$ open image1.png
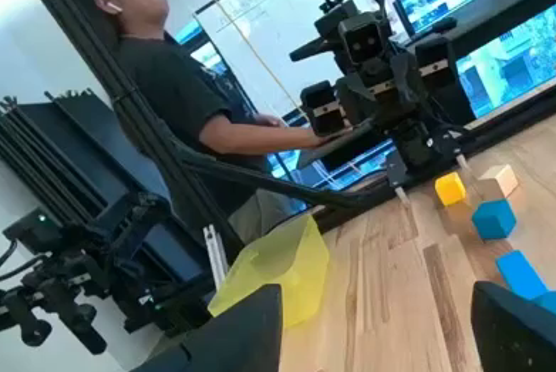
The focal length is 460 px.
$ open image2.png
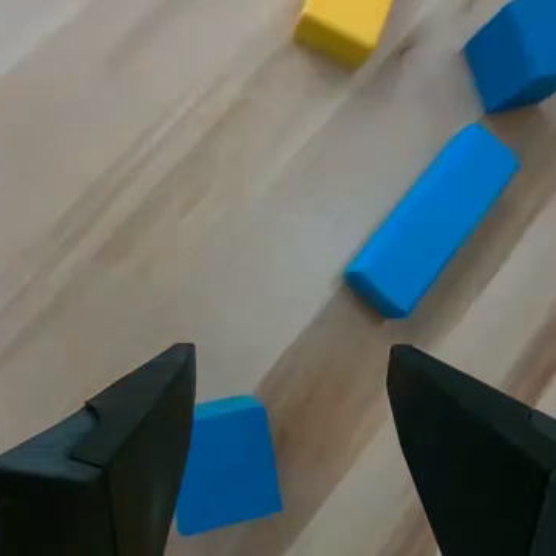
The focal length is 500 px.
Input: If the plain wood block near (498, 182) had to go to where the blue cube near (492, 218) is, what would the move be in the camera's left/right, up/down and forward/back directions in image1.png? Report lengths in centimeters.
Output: left: 3.3, down: 4.3, back: 7.8
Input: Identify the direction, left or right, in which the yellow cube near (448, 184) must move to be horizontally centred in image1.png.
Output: left
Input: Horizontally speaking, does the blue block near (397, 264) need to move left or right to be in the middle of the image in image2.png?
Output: left
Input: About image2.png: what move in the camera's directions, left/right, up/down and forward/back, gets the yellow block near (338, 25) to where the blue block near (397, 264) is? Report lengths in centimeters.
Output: right: 1.8, down: 8.5, back: 0.7
